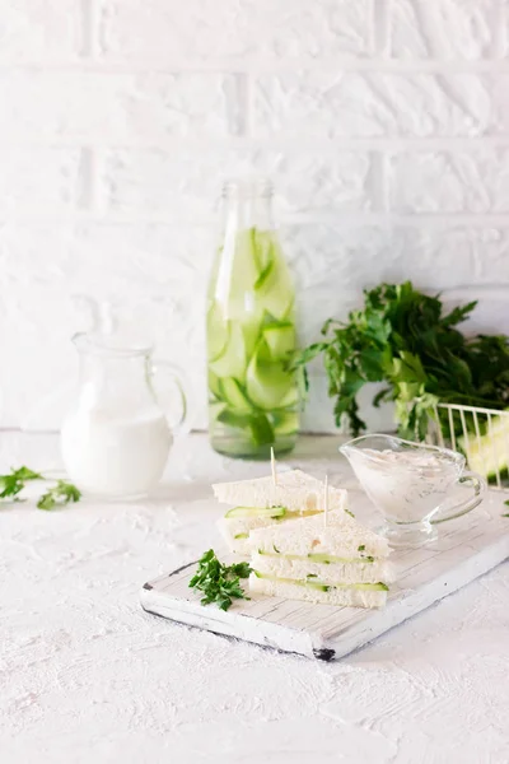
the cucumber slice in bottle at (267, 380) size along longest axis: 0.2 feet
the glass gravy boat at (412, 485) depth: 4.8 feet
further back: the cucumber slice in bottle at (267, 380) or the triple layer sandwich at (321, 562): the cucumber slice in bottle
